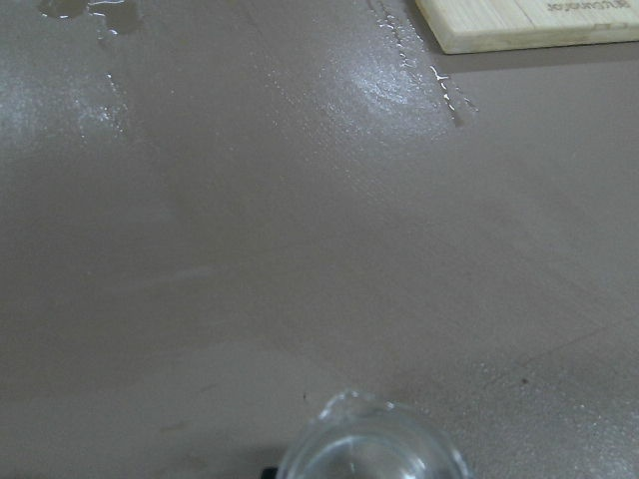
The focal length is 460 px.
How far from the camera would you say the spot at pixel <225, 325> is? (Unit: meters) It's roughly 0.205 m from the lens.
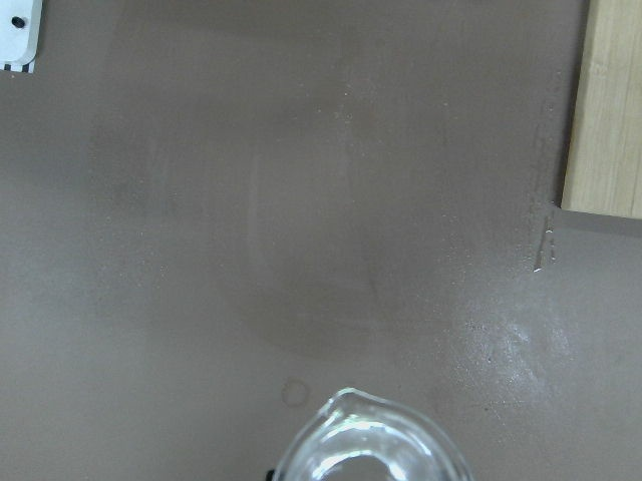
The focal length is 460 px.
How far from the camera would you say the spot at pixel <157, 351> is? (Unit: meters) It's roughly 0.501 m from the lens.
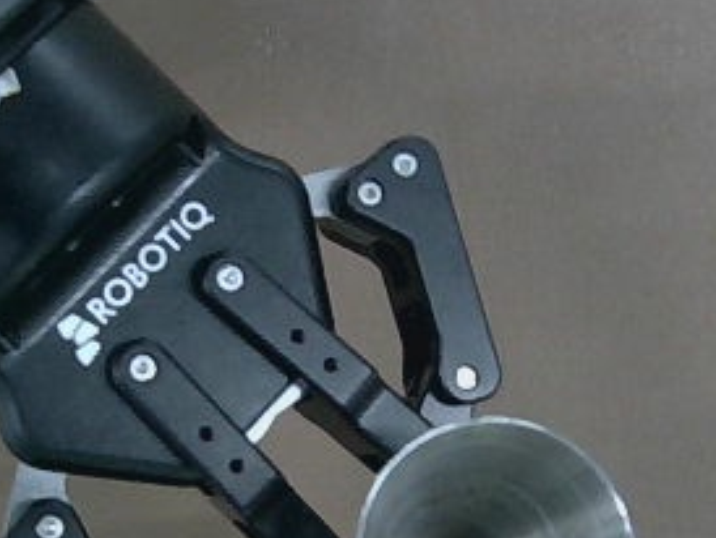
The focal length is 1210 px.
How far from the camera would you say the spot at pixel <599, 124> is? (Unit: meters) It's roughly 0.484 m from the lens.
